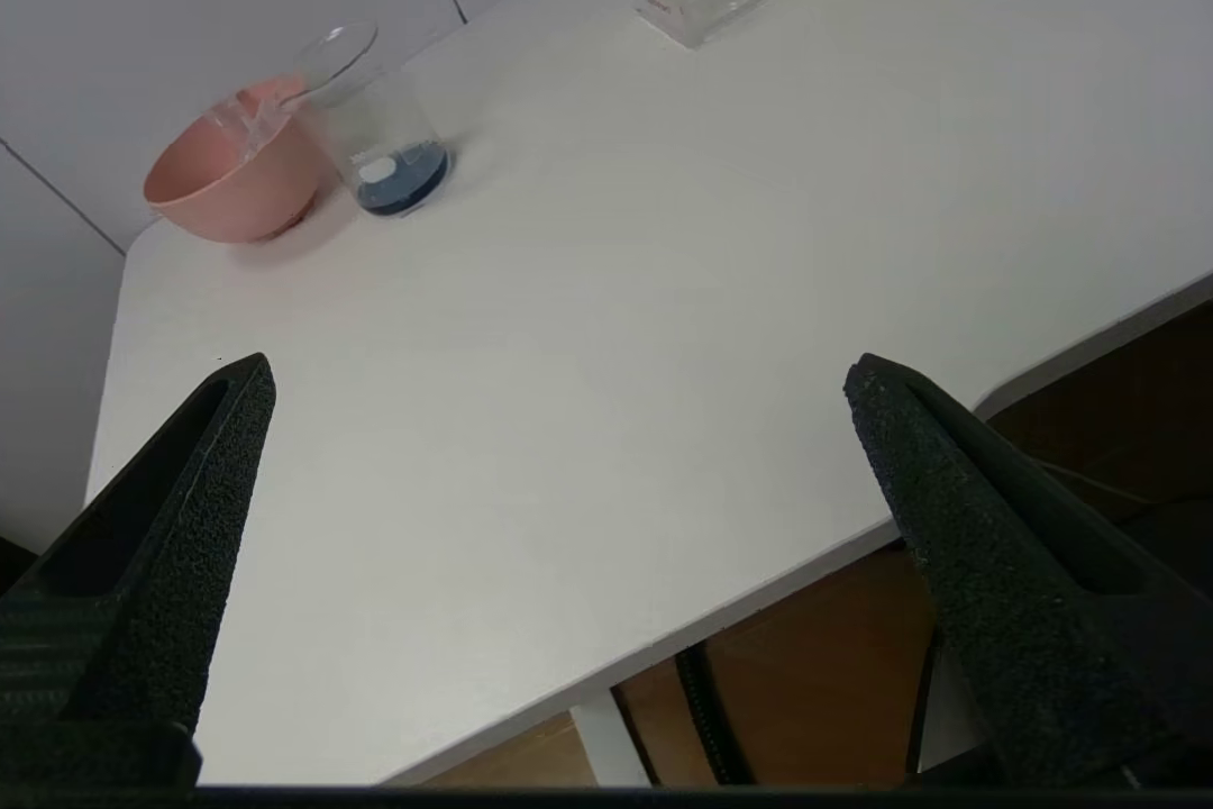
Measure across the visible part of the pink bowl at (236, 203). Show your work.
Physical size ≈ 13.5 cm
Opposite edges: (146, 178), (318, 181)
Size in the image = √((318 - 146)² + (181 - 178)²) = 172 px
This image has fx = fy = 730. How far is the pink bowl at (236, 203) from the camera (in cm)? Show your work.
Distance from the camera = focal length × physical size / size in the image = 730 × 13.5 / 172 = 57.3 cm
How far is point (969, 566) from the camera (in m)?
0.087
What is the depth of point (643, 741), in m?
0.950
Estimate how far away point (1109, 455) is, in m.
0.898
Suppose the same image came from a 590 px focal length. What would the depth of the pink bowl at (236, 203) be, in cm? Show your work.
Distance from the camera = focal length × physical size / size in the image = 590 × 13.5 / 172 = 46.3 cm
